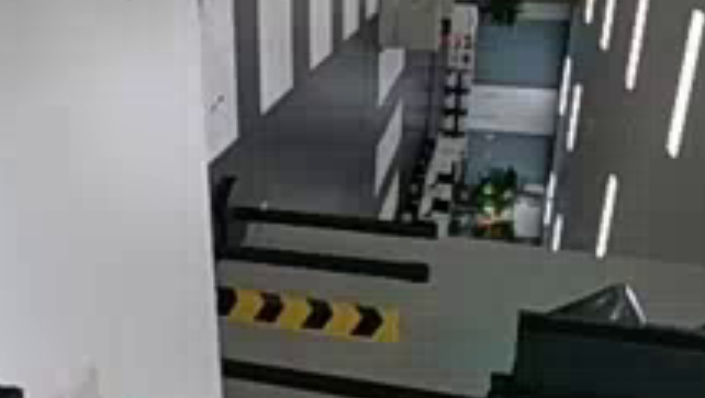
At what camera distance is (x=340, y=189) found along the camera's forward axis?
18.379ft

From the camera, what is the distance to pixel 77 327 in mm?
542

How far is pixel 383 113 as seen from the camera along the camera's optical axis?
7.47 metres

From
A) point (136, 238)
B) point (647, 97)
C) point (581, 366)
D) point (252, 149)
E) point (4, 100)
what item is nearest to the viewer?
point (4, 100)

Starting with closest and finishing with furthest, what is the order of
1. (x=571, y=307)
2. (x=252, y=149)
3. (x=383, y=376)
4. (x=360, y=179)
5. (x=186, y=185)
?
(x=186, y=185), (x=571, y=307), (x=383, y=376), (x=252, y=149), (x=360, y=179)

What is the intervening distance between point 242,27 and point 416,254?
4.099 feet

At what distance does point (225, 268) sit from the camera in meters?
2.97

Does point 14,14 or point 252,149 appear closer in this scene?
point 14,14

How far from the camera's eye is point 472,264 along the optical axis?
3.10 metres

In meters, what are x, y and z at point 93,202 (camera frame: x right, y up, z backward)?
(-0.205, -0.003, -0.549)

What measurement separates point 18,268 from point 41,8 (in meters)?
0.17

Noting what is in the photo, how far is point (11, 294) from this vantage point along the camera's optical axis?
458mm

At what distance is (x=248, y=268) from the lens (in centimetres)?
297.0

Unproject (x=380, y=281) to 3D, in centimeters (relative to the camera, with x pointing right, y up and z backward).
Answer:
(10.5, -33.5, -294.9)

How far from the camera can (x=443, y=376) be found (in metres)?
2.71

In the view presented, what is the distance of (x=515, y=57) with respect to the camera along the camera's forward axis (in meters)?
13.61

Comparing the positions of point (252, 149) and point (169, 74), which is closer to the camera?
point (169, 74)

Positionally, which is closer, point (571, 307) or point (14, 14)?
point (14, 14)

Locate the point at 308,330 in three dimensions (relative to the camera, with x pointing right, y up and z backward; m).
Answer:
(-0.180, -0.510, -2.779)

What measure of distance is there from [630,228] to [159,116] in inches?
304.86

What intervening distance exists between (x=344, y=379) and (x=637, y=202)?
6.41 m

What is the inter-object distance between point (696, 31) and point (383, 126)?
9.798 ft

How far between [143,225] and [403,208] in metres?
9.36
